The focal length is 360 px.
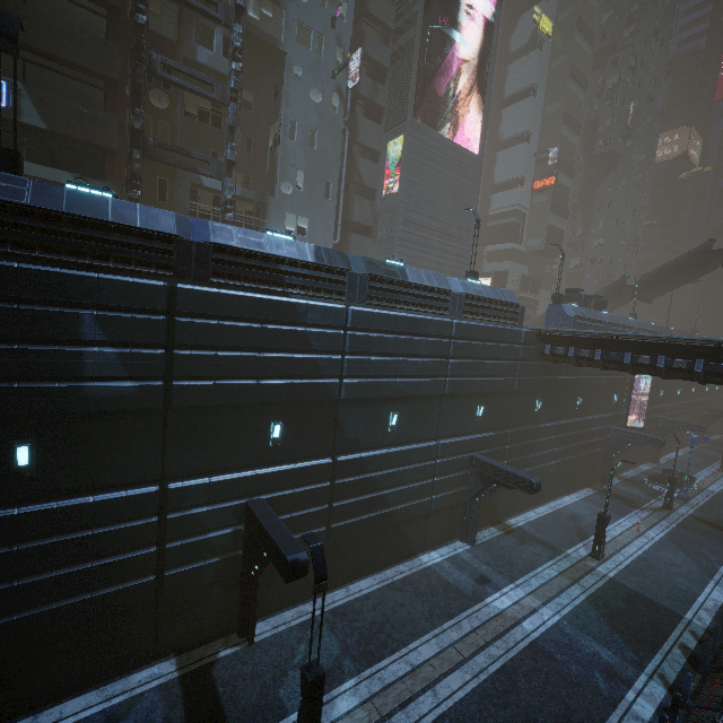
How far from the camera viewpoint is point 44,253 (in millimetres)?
8930

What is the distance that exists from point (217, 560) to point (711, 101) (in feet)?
389

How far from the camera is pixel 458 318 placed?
18.0 meters

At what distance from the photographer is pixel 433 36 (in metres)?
41.9

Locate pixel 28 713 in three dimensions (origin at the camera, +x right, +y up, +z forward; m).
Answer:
(-9.01, -9.53, 9.79)

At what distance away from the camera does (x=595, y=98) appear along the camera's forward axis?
201 feet

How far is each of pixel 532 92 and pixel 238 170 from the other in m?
45.9

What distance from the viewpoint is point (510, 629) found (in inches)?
559

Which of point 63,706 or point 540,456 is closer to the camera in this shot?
point 63,706

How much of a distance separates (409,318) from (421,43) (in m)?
44.0

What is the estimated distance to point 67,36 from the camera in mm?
15203

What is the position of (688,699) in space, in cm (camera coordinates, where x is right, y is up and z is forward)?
(1080, -1117, 1194)

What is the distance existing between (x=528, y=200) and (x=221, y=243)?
5316 centimetres

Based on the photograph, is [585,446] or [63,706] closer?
[63,706]

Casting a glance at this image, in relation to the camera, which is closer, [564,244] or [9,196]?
[9,196]

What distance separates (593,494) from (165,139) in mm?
37632

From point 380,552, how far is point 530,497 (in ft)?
42.4

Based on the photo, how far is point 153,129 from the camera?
19.8 metres

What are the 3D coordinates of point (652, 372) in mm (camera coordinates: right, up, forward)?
(14057, -519, 17469)

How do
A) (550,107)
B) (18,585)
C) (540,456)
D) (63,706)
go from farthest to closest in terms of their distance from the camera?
(550,107) → (540,456) → (63,706) → (18,585)

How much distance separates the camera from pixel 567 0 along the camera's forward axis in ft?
159

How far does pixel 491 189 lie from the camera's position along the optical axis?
5428 centimetres

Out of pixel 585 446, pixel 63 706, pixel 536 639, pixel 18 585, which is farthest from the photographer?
pixel 585 446
